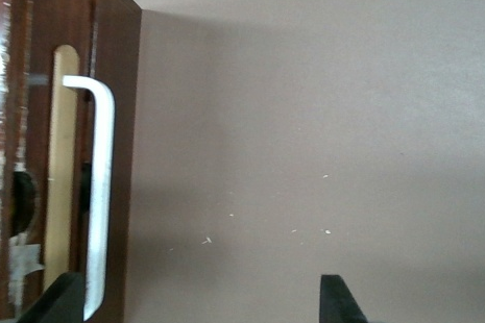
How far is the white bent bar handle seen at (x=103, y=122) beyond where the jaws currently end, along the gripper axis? 0.107 meters more.
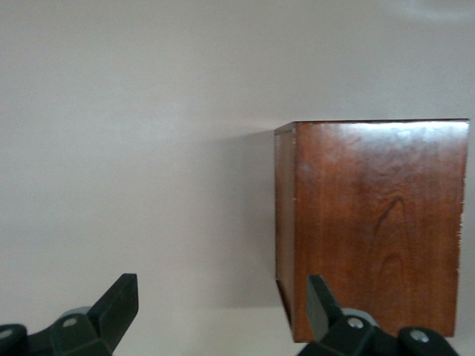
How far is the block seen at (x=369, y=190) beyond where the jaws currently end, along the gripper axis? 0.265 meters more.
